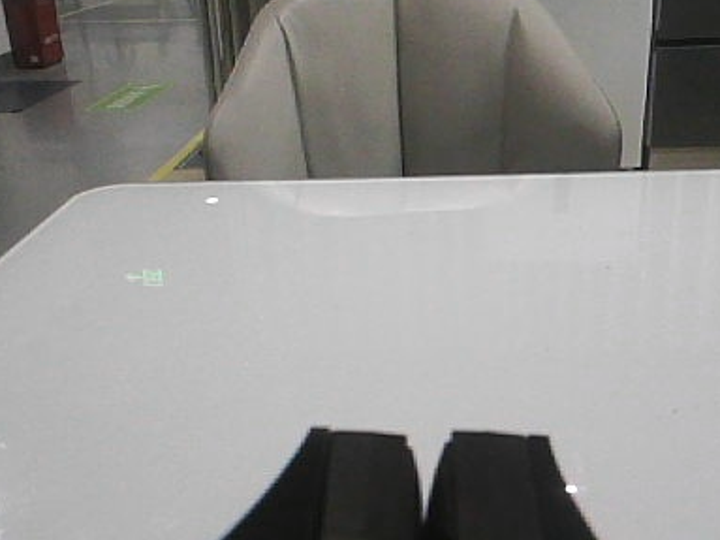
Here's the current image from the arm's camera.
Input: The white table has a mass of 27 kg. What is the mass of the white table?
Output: 27 kg
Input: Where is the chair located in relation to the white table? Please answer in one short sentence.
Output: The chair is next to the white table, on its far side.
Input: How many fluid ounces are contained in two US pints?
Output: 32 US fluid ounces
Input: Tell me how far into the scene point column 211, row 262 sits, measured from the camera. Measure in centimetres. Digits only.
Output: 71.5
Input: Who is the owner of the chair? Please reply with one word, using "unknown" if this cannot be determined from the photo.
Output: Unknown
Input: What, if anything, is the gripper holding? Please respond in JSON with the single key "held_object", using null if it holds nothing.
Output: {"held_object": null}
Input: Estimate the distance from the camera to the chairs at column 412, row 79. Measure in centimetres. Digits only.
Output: 114.6
